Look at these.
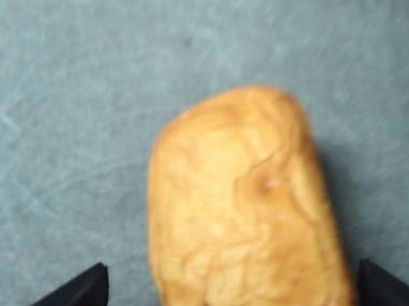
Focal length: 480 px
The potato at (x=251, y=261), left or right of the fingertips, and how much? 0.3cm to the right, more or less.
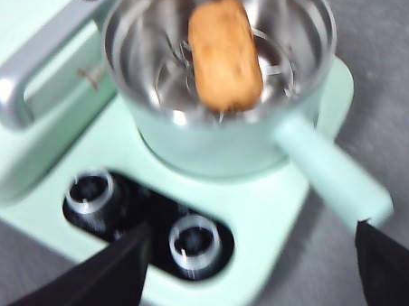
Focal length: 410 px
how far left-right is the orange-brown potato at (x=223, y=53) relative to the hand Should be 1.9cm to the left.
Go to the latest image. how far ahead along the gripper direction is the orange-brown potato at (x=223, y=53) 16.8cm along the approach axis.
